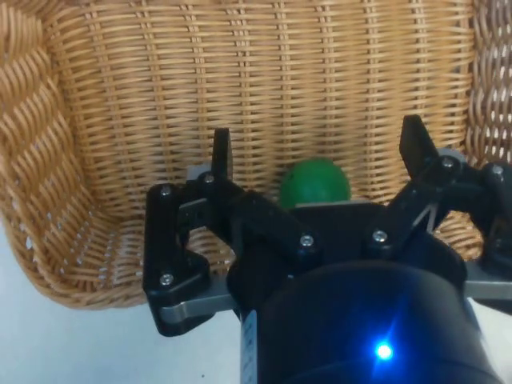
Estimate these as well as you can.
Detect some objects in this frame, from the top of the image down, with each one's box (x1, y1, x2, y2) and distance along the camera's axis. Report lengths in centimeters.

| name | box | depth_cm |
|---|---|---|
| wicker basket | [0, 0, 512, 308] | 28.5 |
| green ball | [280, 158, 350, 210] | 28.7 |

